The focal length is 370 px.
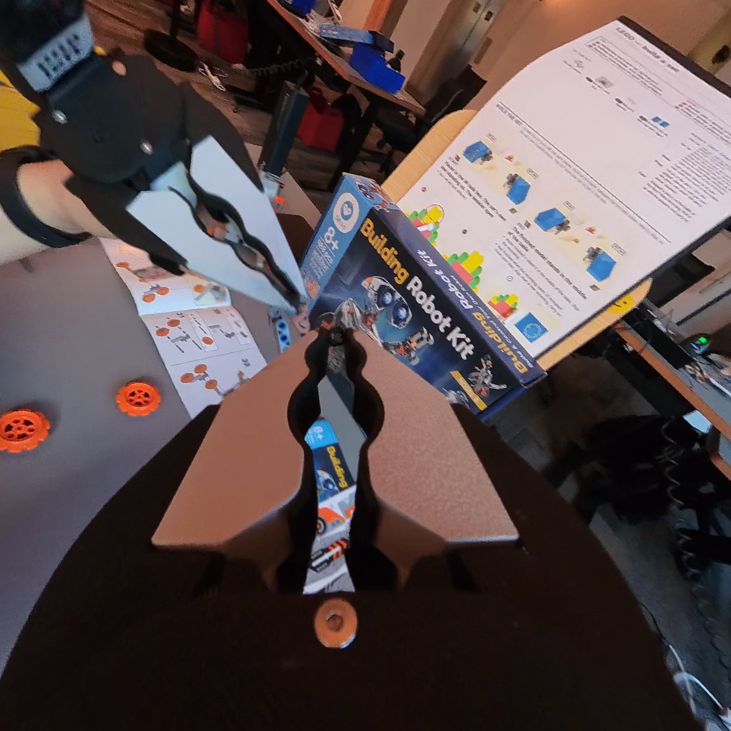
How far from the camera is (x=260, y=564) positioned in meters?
0.068

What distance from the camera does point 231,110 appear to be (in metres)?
2.688

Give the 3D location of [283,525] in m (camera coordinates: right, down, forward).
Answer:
(-0.015, 0.030, 0.068)

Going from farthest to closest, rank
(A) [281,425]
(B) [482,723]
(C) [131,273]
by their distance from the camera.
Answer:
(C) [131,273], (A) [281,425], (B) [482,723]

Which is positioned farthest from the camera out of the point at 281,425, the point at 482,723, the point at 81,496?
the point at 81,496

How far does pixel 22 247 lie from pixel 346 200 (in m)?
0.322

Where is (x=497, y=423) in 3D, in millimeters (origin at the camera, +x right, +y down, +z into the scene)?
(684, 302, 2002)

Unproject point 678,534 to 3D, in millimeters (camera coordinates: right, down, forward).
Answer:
(1742, 941, 2209)

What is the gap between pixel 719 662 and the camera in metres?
1.736

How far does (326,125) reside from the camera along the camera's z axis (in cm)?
292.0

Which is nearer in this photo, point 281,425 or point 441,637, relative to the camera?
point 441,637

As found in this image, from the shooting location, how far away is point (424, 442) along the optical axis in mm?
85

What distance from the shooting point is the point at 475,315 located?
387mm

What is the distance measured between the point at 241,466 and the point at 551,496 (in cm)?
6.2

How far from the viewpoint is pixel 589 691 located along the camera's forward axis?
4.6cm

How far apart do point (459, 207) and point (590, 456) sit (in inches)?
72.66

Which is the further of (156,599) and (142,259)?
(142,259)

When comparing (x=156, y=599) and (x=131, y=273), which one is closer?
(x=156, y=599)

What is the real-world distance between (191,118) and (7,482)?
0.315 metres

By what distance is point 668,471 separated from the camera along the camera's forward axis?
1.641 meters

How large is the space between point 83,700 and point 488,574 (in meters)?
0.056

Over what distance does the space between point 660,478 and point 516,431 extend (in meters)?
0.601

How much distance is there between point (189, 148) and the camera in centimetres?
20.2
